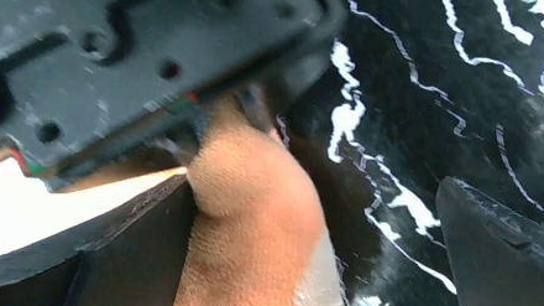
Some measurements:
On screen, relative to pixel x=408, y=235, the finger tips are higher.
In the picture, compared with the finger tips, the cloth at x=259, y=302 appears lower.
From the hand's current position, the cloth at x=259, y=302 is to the left.
